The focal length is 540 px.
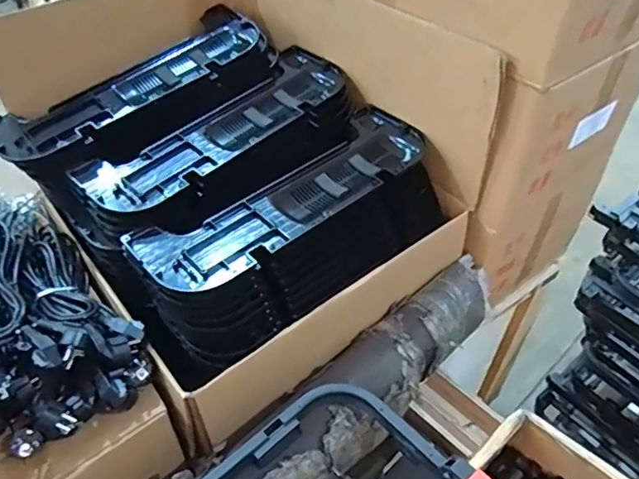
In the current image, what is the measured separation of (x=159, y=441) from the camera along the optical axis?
675 millimetres

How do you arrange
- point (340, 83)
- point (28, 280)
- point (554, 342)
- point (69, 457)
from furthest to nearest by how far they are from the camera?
point (554, 342) → point (340, 83) → point (28, 280) → point (69, 457)

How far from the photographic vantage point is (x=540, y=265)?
3.728ft

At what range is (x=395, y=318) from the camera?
2.716 ft

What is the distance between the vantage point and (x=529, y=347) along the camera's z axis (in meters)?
1.790

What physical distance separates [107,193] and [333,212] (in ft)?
1.090

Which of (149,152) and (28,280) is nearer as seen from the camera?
(28,280)

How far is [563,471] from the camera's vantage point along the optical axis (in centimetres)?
72.9

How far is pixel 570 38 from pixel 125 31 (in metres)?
0.710

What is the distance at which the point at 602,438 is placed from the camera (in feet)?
4.813

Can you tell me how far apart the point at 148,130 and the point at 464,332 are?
611mm

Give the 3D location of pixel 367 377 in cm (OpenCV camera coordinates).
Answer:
(7.0, 20.0, 77.3)

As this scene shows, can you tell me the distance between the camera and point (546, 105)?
73.8 cm

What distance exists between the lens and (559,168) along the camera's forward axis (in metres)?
0.873

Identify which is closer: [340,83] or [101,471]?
[101,471]

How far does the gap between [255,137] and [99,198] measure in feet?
0.828

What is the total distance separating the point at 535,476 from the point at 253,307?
18.11 inches

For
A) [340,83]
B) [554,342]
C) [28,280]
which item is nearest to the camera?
[28,280]

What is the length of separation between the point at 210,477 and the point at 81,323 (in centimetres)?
24.8

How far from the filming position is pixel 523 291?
1.161 meters

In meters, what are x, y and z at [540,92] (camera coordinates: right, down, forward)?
(0.285, -0.189, 0.712)

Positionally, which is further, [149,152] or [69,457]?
[149,152]

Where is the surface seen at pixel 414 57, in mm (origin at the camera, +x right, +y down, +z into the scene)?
(154, -297, 898)
